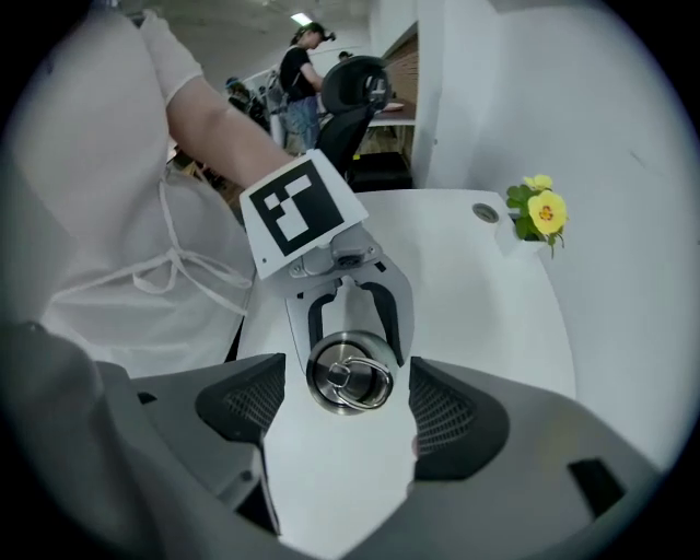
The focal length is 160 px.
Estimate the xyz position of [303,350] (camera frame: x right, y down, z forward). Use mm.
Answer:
(-47, 71, 150)

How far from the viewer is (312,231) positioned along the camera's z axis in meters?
0.119

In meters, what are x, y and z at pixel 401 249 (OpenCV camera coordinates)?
(0.094, -0.051, 0.297)

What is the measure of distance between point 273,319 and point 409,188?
3.289ft

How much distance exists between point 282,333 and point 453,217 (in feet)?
1.347

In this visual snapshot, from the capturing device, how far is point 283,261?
0.396 ft

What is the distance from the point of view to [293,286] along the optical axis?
0.481ft

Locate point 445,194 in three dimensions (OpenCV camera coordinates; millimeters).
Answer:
(235, -208, 354)

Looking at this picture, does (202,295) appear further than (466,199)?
No

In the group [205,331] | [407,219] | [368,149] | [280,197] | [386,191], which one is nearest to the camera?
[280,197]

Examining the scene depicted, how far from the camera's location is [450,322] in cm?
22.5

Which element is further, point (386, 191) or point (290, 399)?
point (386, 191)

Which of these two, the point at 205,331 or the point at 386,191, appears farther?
the point at 386,191

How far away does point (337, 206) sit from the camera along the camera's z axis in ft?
0.385

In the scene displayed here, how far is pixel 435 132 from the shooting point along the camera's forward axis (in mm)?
505

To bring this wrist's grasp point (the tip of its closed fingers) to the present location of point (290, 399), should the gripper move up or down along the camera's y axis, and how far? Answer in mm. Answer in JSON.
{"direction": "down", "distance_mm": 131}

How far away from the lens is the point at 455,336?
21.4 centimetres

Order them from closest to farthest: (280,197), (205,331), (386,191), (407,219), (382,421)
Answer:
(280,197) → (382,421) → (205,331) → (407,219) → (386,191)

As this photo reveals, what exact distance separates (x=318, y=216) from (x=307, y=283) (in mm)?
61

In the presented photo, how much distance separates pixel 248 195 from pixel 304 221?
4.8cm

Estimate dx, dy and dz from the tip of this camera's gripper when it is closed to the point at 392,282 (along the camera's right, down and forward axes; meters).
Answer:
(0.045, -0.048, 0.047)

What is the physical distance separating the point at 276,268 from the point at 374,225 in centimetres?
26.0

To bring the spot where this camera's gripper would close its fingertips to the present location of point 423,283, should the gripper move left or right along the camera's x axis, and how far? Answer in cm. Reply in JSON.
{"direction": "right", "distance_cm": 12.7}

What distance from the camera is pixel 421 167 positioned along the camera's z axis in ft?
2.457

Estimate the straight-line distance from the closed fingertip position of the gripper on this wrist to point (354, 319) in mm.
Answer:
148

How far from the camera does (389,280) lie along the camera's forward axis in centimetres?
15.4

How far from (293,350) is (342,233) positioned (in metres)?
0.209
